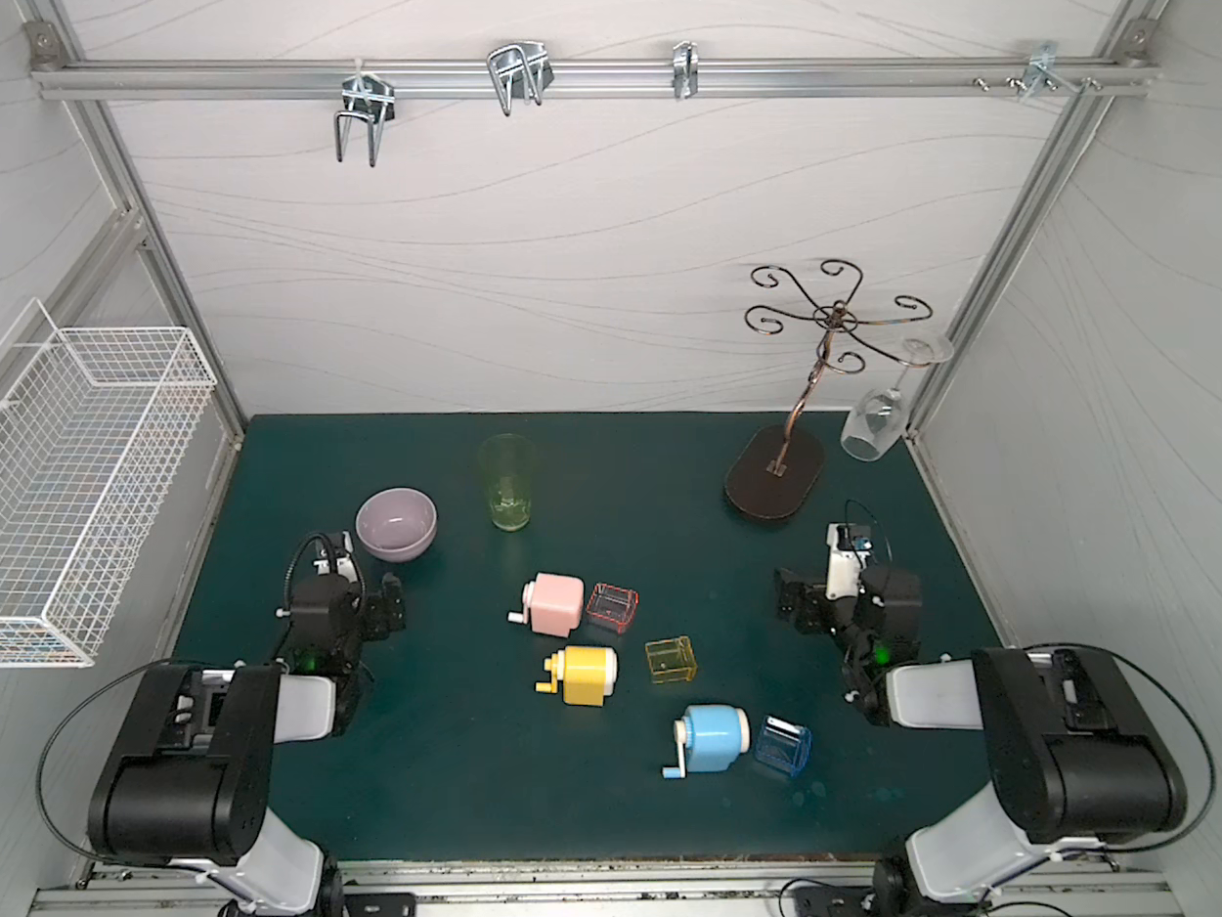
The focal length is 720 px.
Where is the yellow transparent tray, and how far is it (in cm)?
(676, 656), 96.6 cm
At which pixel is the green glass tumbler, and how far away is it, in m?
(509, 482), 1.015 m
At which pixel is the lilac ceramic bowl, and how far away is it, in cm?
(398, 523), 104.7 cm
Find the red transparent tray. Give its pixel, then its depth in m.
(615, 612), 0.995 m
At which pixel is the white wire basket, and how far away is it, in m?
(64, 457), 0.756 m
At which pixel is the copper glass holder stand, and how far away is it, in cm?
(779, 468), 114.4 cm
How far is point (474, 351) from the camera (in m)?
1.195
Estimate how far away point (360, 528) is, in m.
1.018
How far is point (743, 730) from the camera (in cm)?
81.6
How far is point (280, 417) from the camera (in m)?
1.251
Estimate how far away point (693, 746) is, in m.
0.814
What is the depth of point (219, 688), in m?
0.532
